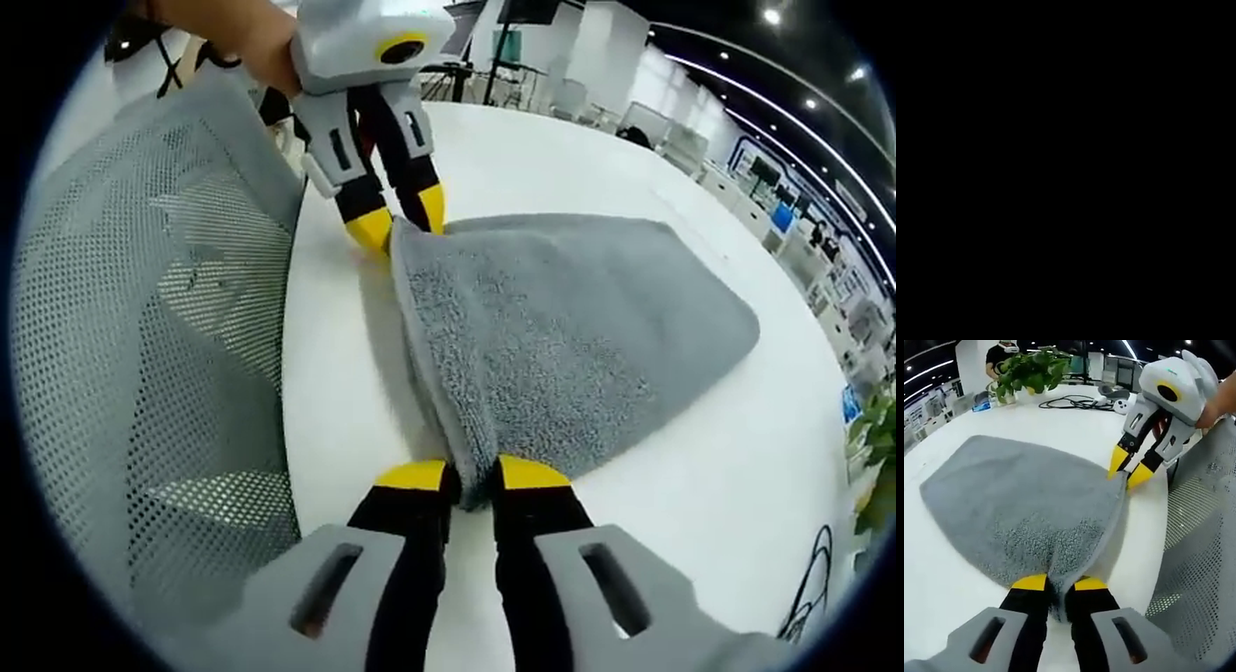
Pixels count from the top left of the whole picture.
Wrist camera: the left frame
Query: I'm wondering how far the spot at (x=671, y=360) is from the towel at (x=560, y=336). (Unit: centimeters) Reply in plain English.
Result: Around 8.7 centimetres.
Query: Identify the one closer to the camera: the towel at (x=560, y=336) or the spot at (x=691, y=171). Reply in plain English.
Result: The towel at (x=560, y=336) is closer to the camera.
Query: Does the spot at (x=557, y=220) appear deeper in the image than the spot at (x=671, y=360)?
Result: yes
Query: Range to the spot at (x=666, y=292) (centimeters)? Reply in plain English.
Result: Its depth is about 21.2 centimetres.
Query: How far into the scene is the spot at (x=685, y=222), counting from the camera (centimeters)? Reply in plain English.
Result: It's about 38.1 centimetres away.
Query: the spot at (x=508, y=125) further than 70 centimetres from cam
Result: no
